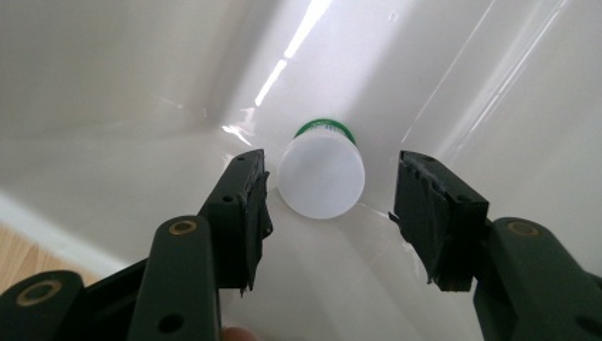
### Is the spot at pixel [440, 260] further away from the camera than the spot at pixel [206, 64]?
No.

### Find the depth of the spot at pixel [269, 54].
The depth is 17.9 centimetres.

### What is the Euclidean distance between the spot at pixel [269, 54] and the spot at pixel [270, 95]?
roughly 2.3 centimetres

